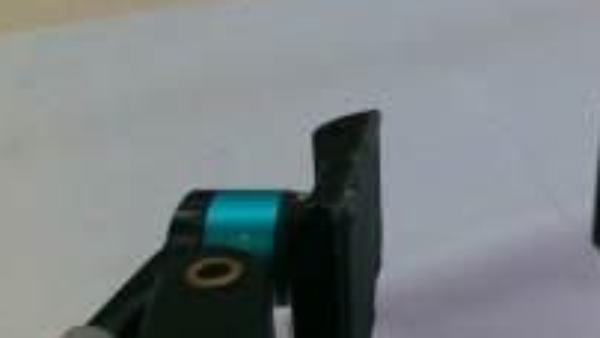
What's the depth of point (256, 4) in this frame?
about 30.3 cm
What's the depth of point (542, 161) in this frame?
about 24.2 cm
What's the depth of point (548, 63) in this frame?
about 28.0 cm
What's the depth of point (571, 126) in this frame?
about 25.4 cm
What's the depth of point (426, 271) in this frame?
about 21.2 cm
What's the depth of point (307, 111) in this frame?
about 25.9 cm
